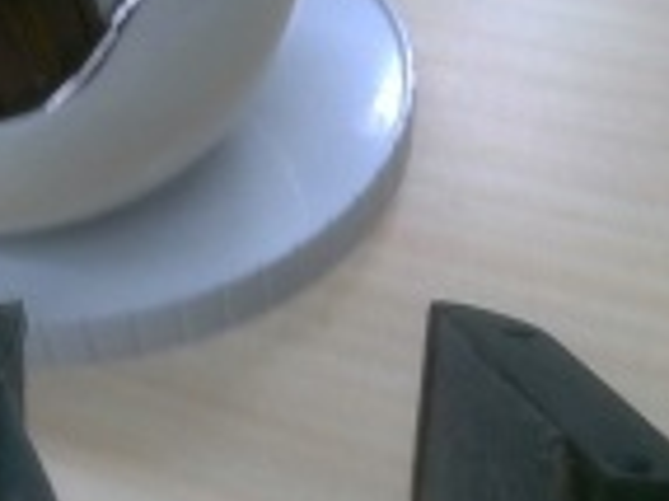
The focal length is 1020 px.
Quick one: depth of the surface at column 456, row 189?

258 mm

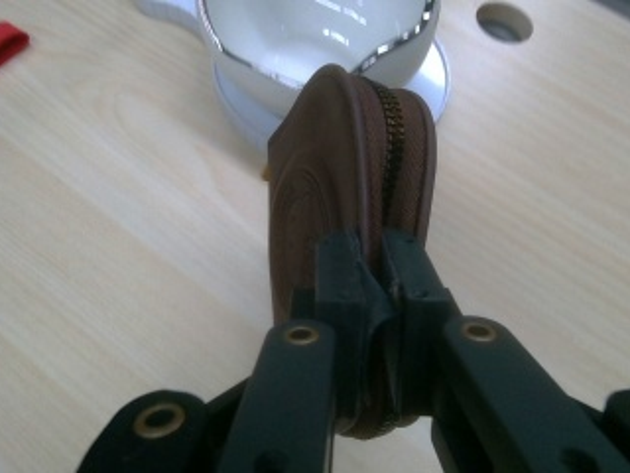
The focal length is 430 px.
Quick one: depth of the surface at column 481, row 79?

321 mm

